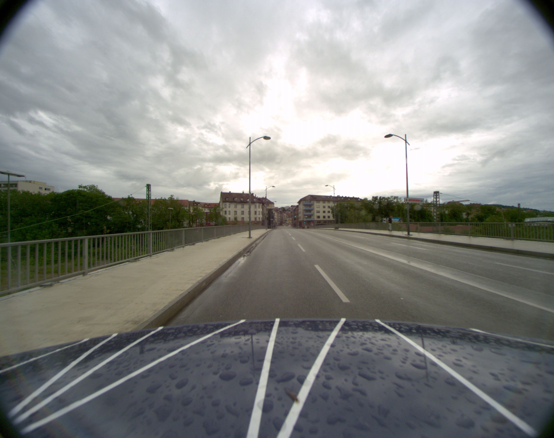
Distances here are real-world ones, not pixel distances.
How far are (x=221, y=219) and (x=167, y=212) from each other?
18886 millimetres

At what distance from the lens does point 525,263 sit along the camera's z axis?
6.81m

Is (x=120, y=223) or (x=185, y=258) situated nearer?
(x=185, y=258)

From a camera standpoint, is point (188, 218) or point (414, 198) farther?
point (188, 218)

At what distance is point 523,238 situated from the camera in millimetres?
10514

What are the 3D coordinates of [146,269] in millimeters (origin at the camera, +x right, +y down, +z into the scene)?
(-4209, 1533, 6221)

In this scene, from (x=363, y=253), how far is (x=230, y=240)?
32.3 ft

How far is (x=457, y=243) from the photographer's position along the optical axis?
1122 cm

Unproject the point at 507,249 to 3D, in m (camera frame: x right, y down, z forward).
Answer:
(10.66, 1.31, 9.04)

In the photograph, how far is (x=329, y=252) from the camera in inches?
371

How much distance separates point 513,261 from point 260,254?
396 inches

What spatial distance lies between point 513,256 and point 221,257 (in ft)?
41.4

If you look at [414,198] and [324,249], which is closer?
[324,249]

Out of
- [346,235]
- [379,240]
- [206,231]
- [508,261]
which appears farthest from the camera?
[346,235]

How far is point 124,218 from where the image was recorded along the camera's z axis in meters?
55.7

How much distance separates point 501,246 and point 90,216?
80.3 metres

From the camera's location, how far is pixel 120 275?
558 cm

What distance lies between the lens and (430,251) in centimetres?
963

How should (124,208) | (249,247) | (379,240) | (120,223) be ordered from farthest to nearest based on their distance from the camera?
1. (124,208)
2. (120,223)
3. (379,240)
4. (249,247)

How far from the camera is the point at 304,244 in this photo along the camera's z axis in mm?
12709

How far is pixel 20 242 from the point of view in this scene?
45930 millimetres

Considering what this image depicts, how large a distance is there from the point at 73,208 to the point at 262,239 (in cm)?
6692

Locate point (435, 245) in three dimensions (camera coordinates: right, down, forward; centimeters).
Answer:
(1028, 156, 1271)
